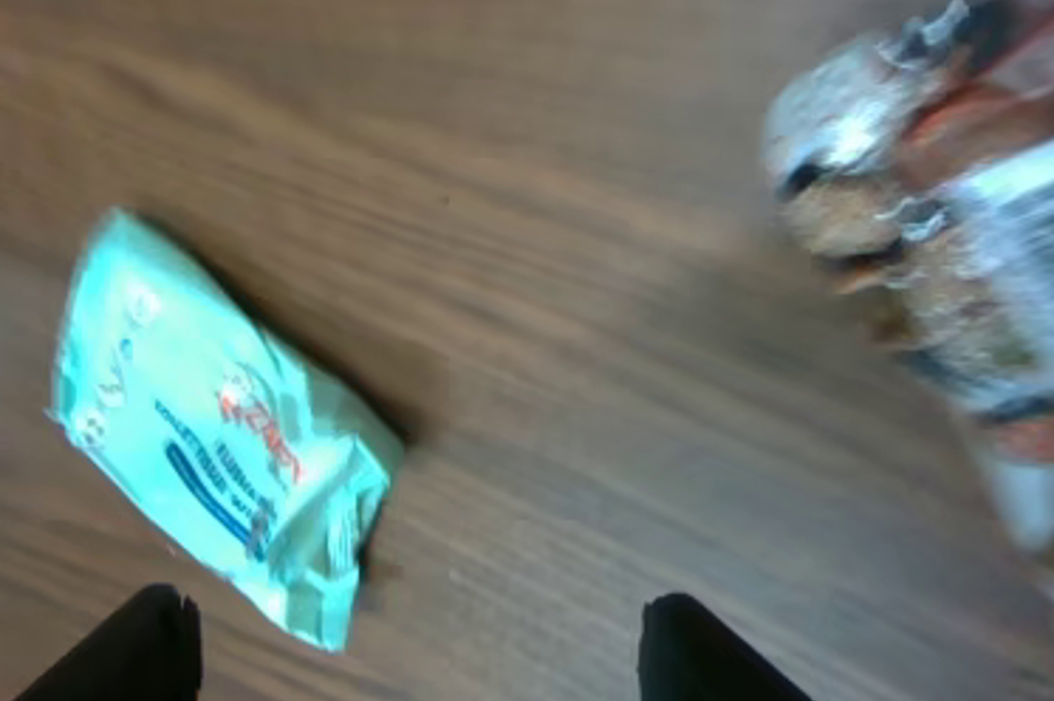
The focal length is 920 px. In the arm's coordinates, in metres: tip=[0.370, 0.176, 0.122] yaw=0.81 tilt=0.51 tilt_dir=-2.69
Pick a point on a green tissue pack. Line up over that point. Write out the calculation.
Green tissue pack: at (244, 448)
Where the gripper would land: (709, 336)
Error right in the image: about -0.113 m
Error up in the image: about -0.042 m
Image right, in the arm's axes = (cos(yaw), sin(yaw)) = (cos(0.81), sin(0.81)) = (0.689, 0.724)
Image up, in the arm's axes = (-sin(yaw), cos(yaw)) = (-0.724, 0.689)
Move = error right * image right + error up * image up = -0.113 * (0.689, 0.724) + (-0.042) * (-0.724, 0.689) = (-0.047, -0.111) m
Goal = tip + move = (0.370, 0.176) + (-0.047, -0.111) = (0.323, 0.065) m
Length of the move = sqrt((-0.047)^2 + (-0.111)^2) = 0.121 m
Lined up before the move (within 0.02 m)? 0.121 >= 0.02, so no
